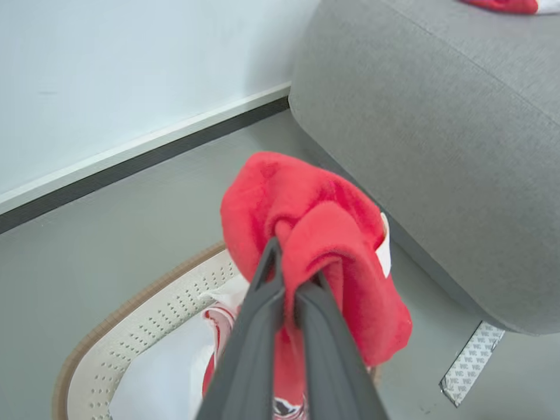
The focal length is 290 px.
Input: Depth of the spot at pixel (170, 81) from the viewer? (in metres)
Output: 0.477 metres.
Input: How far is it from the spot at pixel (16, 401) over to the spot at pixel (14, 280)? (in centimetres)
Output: 17.3 centimetres.
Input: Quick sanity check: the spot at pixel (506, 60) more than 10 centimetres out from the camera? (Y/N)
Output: Y.
